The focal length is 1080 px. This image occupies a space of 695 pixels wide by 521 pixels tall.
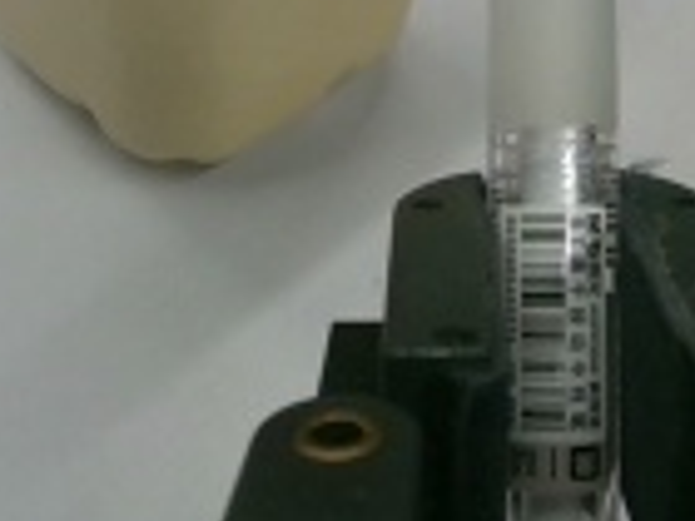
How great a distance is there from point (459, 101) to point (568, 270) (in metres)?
0.177

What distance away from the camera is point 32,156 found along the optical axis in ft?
0.802

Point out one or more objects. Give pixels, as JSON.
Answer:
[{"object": "clear pen", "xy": [553, 91]}]

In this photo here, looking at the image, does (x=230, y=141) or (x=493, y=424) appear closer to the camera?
(x=493, y=424)

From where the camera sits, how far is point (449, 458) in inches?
3.05

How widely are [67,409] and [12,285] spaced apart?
31 mm

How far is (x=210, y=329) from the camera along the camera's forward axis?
0.738 feet

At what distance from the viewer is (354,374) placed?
0.089 meters

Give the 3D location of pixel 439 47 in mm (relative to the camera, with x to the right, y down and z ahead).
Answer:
(24, -56, 276)

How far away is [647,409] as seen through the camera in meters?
0.088

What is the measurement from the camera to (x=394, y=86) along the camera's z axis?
26.8cm

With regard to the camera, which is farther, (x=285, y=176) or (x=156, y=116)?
(x=285, y=176)

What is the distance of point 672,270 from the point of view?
8.9cm

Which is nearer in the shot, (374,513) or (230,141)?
(374,513)

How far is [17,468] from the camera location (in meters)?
0.206

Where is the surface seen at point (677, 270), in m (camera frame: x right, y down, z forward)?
(0.028, 0.001, 0.088)

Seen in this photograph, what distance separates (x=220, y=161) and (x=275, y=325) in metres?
0.038

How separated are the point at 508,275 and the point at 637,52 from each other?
0.206 meters
